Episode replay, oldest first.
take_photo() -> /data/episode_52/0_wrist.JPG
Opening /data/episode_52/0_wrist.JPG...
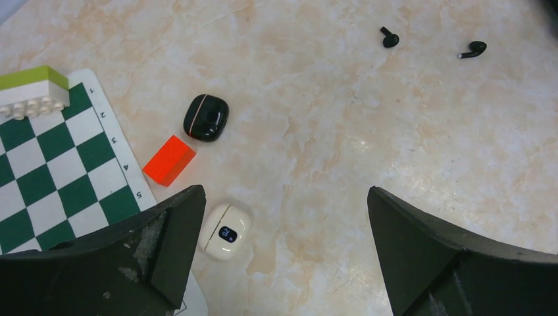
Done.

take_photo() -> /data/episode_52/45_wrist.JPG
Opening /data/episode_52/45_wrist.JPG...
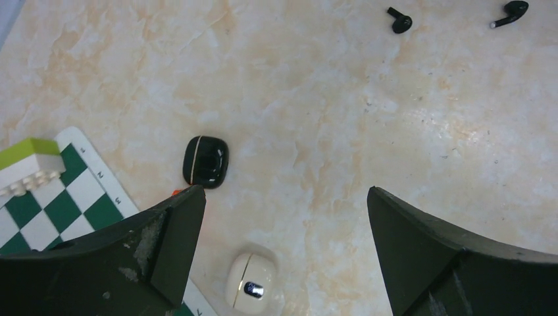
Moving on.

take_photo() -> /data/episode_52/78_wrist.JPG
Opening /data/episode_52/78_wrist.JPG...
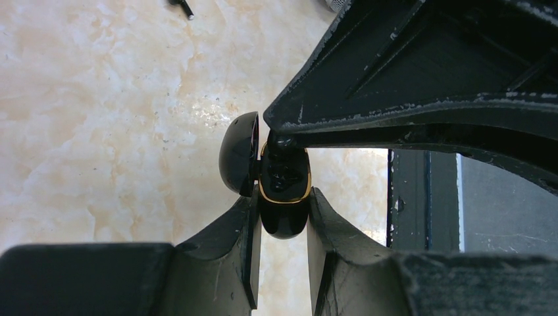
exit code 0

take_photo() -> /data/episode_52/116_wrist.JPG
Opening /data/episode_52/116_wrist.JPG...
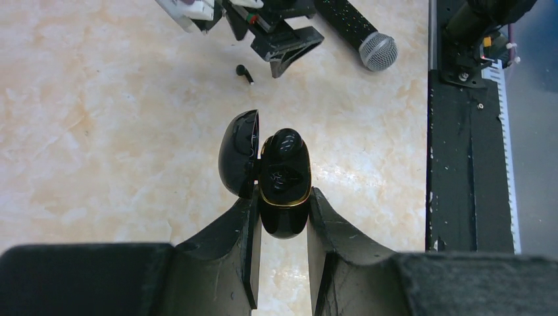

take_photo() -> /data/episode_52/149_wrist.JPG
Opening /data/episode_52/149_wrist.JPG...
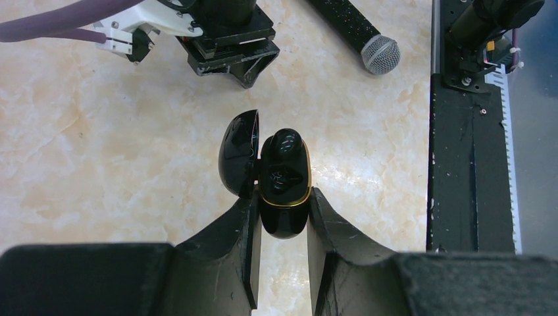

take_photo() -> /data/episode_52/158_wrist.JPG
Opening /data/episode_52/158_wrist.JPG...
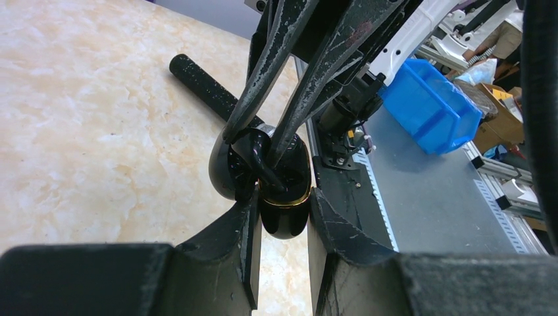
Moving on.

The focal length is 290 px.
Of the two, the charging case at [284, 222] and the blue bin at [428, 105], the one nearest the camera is the charging case.
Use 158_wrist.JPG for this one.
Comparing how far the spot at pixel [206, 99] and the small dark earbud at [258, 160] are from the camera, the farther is the spot at pixel [206, 99].
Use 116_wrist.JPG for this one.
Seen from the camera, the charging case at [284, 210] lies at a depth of 11.4 cm.
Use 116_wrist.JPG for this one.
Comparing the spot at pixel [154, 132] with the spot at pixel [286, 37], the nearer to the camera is the spot at pixel [286, 37].
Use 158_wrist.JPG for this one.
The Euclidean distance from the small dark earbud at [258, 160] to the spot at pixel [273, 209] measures 2.1 cm.
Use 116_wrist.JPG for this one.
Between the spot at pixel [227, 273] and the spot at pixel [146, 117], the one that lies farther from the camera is the spot at pixel [146, 117].
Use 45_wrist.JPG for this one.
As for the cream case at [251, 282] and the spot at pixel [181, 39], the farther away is the spot at pixel [181, 39].
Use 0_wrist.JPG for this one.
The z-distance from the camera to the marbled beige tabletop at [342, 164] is 31.9 cm.
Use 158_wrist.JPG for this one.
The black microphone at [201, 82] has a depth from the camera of 45.5 cm.
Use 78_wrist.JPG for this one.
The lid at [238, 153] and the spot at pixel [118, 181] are 18.4 cm apart.
